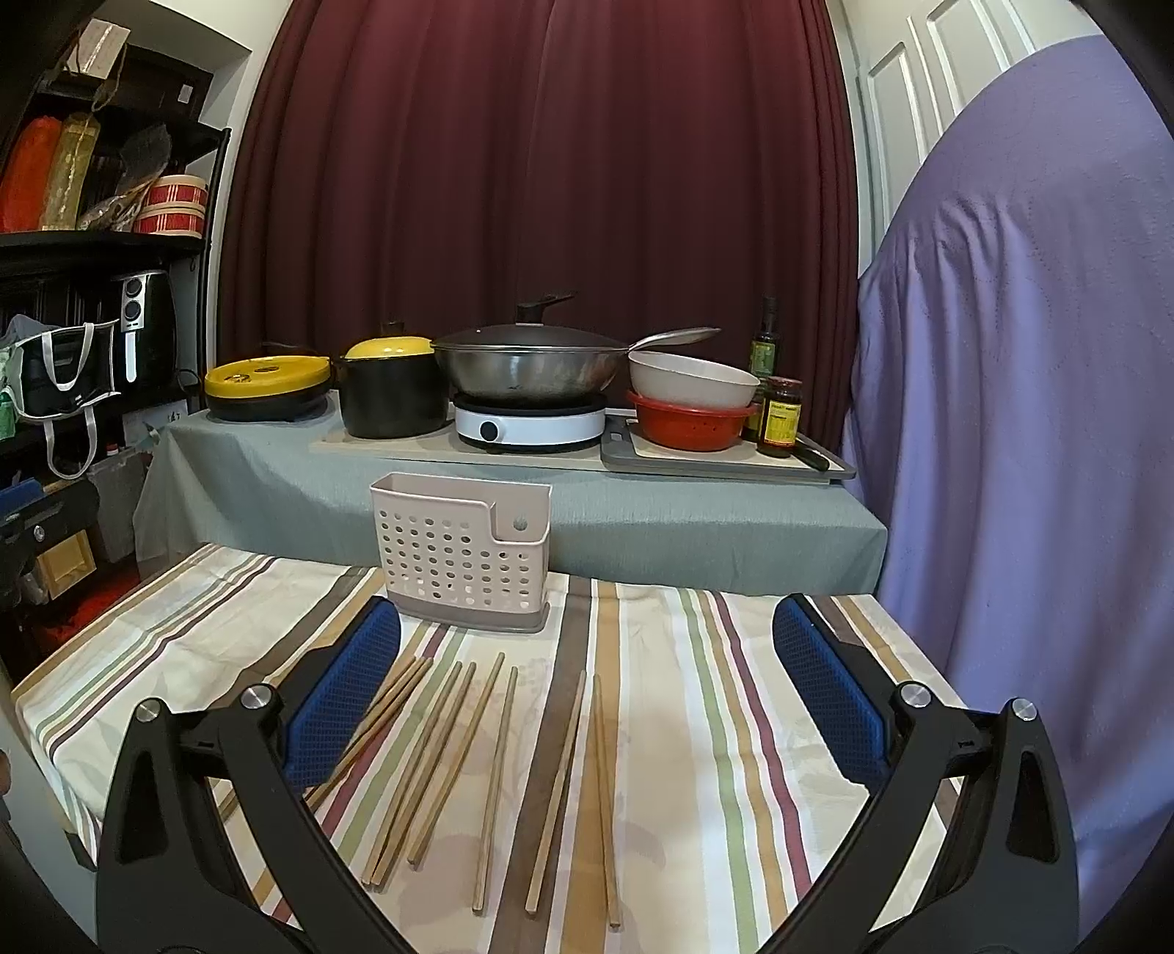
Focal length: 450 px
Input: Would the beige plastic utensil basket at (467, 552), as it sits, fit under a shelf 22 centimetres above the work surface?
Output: yes
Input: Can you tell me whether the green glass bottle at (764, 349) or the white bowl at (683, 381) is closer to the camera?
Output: The white bowl is the nearer one.
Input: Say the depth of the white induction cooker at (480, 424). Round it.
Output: The depth is 65 centimetres.
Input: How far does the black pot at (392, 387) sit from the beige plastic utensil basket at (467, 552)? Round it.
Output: Best guess: 41 centimetres.
